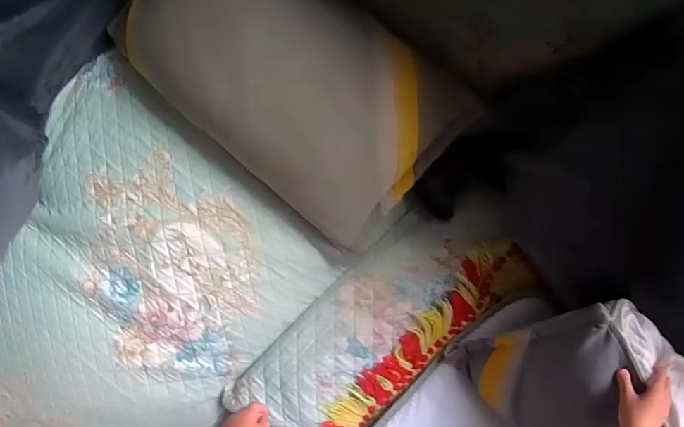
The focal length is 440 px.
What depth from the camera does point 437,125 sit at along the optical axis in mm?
642

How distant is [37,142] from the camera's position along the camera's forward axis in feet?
2.15

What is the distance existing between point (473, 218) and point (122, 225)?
0.62m

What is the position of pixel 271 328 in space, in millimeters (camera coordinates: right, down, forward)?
(-126, 205, 749)

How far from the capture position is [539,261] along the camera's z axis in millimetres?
665

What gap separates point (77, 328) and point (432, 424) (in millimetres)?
692

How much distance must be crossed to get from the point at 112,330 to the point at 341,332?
0.44 meters

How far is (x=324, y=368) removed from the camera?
725mm

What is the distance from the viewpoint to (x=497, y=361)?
635mm

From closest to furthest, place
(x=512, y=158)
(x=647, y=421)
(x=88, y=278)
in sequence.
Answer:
(x=647, y=421) < (x=512, y=158) < (x=88, y=278)

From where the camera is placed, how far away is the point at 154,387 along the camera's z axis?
2.403ft

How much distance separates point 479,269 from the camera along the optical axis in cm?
72.7

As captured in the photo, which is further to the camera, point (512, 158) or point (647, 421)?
point (512, 158)

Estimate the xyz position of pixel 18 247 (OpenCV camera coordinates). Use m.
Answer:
(-0.664, 0.063, 0.708)

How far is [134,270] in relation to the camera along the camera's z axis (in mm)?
716

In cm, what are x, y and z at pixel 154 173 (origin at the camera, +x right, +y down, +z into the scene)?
(-33.0, -7.1, 71.4)

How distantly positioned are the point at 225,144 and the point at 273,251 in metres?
0.20

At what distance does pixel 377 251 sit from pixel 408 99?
0.28 meters

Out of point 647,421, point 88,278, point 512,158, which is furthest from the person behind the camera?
point 88,278

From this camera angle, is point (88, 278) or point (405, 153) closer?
point (405, 153)

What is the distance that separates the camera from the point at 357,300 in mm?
740

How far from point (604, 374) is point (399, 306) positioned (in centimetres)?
36.4

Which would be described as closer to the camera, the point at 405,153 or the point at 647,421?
the point at 647,421
